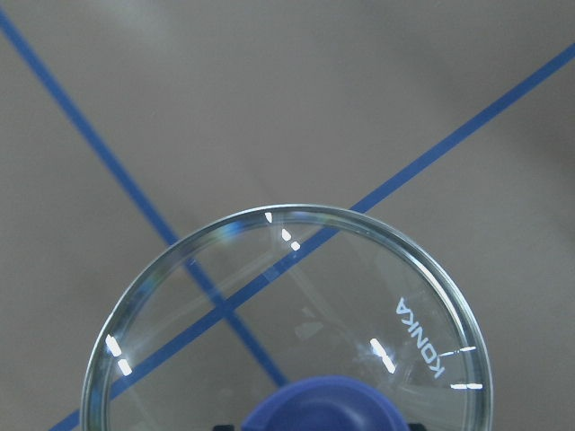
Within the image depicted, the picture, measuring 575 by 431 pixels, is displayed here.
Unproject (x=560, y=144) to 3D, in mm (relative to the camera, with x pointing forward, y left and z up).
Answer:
(338, -222, 60)

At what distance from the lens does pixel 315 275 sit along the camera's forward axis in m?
0.32

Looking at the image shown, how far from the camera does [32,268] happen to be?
30.7cm

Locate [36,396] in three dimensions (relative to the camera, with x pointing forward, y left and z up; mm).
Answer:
(308, 186, -133)

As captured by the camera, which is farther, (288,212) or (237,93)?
(237,93)

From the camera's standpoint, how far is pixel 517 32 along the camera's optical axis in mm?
336

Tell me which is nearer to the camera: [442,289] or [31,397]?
[442,289]

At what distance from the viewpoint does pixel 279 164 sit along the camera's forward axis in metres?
0.32

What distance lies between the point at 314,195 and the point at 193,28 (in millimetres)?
157

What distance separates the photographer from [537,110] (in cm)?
33.6

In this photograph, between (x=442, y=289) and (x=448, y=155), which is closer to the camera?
(x=442, y=289)

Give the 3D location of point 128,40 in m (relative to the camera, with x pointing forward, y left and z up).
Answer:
(0.312, 0.120, 0.133)

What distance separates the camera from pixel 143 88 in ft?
1.03

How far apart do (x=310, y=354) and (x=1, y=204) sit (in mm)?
255

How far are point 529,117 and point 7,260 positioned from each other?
0.42m

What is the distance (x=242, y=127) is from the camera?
319mm

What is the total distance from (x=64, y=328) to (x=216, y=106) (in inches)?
7.92

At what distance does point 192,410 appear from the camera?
31.6 cm

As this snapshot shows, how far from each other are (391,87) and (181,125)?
6.53 inches

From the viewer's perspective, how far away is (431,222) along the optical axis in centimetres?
33.0

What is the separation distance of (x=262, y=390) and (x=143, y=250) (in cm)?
14.0
